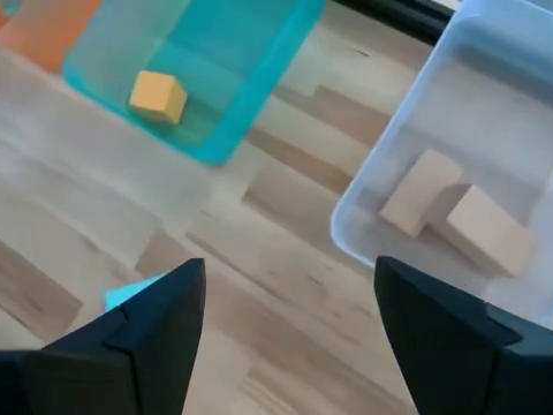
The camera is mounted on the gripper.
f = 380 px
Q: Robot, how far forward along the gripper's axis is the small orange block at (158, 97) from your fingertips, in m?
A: 0.203
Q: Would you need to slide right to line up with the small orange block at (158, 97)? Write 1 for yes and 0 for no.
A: 0
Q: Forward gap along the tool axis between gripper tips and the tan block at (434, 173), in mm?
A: 164
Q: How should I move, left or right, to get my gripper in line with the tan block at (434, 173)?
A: right
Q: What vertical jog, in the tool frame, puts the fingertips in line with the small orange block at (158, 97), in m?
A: up 0.035
